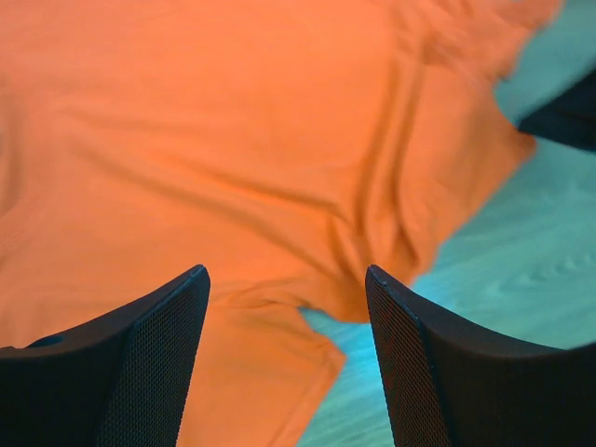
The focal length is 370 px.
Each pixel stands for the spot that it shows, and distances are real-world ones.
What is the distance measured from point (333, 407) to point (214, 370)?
0.10m

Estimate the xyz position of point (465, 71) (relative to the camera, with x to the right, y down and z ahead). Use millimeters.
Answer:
(168, -160, 369)

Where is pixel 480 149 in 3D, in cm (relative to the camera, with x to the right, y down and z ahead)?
(17.7, -7.7, 35.5)

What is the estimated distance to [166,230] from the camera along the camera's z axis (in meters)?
0.31

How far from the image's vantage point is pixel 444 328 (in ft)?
0.27

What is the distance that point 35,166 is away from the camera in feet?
0.99

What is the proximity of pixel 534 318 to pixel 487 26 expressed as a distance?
0.30m

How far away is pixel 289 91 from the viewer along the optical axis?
13.36 inches

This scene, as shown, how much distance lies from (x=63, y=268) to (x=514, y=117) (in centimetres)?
44.3

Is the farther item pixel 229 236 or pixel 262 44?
pixel 262 44

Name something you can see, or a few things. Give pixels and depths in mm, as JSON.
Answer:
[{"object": "orange t-shirt", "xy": [233, 140], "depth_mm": 326}]

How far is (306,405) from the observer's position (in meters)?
0.30

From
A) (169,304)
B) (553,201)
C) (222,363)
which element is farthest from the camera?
(553,201)

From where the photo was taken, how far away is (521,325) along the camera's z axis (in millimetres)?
339

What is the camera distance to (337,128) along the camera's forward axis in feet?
1.11

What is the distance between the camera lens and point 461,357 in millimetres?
62

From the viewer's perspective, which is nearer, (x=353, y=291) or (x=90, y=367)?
(x=90, y=367)

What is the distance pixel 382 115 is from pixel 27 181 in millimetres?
315
